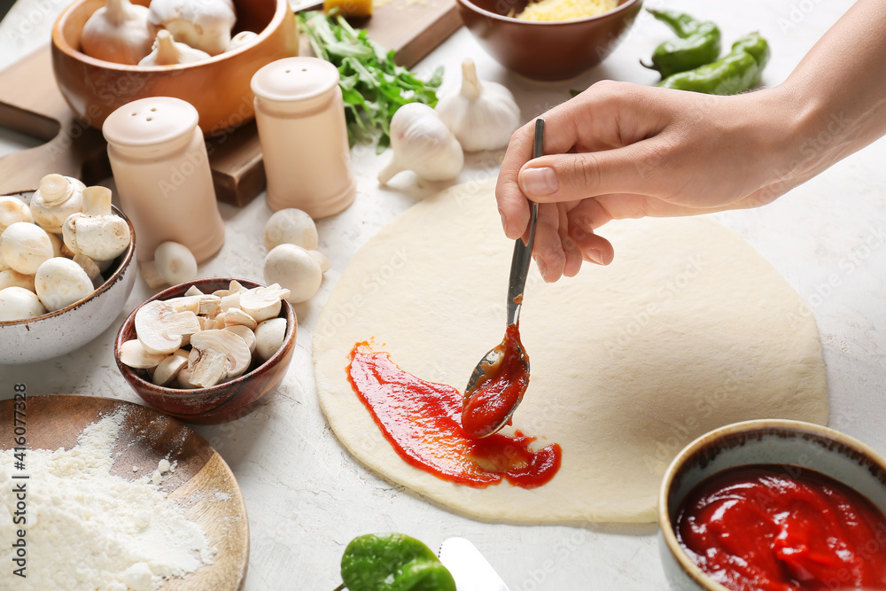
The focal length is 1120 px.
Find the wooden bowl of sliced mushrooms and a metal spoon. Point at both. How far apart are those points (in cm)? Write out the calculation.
Wooden bowl of sliced mushrooms: pixel (208, 348), depth ≈ 58.2 cm
Metal spoon: pixel (512, 301), depth ≈ 60.7 cm
Difference across the image ≈ 16.1 cm
Depth difference = 60.7 − 58.2 = 2.5 cm
Total distance = √(difference across the image² + depth difference²) = √(16.1² + 2.5²) = 16.3 cm
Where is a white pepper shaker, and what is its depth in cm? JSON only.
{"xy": [164, 176], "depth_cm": 66.8}
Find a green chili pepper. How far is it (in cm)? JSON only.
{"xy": [726, 70], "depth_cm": 80.5}
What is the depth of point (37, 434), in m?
0.582
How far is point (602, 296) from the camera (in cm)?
67.4
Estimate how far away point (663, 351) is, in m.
0.636
